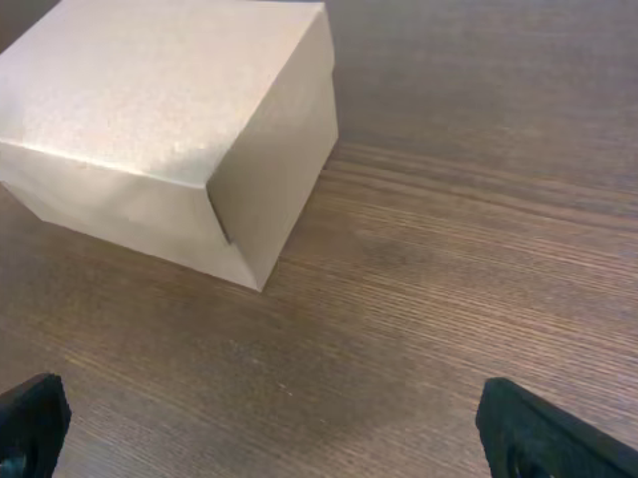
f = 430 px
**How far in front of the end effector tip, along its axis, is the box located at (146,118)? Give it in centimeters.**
Roughly 13.9 cm.

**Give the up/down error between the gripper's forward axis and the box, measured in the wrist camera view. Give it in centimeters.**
It's 3.7 cm up.

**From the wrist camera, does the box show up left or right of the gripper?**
The box? left.

